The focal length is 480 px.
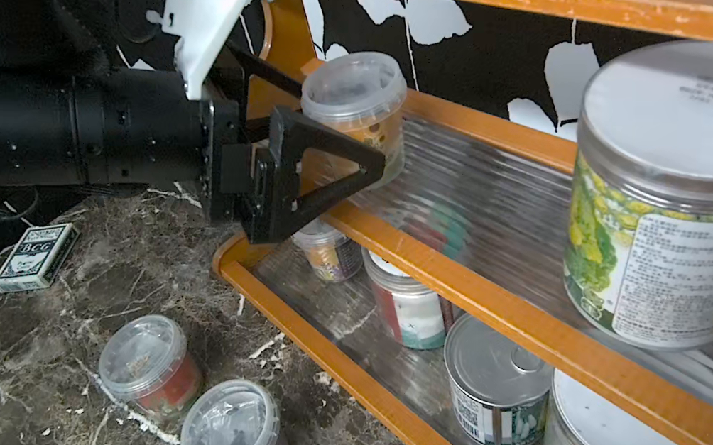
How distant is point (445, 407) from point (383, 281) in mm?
110

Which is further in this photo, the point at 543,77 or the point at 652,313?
the point at 543,77

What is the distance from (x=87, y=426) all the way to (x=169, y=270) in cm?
17.7

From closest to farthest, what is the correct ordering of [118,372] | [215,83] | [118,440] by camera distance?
1. [215,83]
2. [118,372]
3. [118,440]

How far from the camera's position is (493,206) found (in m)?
0.301

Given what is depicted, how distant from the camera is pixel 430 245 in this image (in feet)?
0.966

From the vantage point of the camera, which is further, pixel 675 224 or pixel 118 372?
pixel 118 372

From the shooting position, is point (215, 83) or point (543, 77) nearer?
point (215, 83)

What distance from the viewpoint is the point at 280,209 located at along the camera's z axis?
24.1 cm

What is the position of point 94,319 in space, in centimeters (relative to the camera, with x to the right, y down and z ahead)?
(-28.9, 10.1, 53.6)

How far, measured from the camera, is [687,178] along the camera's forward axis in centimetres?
15.4

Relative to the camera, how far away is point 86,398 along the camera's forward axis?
0.464 m

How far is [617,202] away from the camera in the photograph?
17.8 centimetres

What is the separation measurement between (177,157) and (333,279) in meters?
0.261

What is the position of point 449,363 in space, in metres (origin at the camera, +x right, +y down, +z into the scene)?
(0.064, 0.091, 0.324)

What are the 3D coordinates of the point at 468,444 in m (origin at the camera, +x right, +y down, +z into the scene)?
(0.085, 0.157, 0.351)

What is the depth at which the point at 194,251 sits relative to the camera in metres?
0.581

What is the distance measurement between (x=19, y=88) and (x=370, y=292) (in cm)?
33.0

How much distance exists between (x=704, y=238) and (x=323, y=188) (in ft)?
0.568

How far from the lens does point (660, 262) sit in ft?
0.586

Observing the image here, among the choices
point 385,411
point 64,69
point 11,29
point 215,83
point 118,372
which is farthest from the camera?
point 118,372

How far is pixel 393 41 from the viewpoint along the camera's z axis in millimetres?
717

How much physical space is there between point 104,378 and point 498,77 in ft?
1.737
